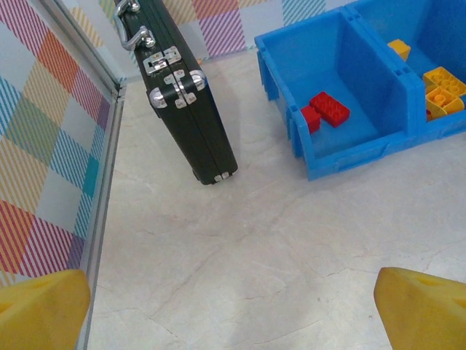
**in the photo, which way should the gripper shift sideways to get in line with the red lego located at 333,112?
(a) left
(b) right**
(b)

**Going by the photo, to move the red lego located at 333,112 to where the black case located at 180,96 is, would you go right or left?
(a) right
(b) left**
(b)

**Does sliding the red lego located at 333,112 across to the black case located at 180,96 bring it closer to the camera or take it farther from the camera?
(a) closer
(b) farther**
(a)

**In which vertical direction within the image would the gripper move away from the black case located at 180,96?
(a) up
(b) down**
(b)

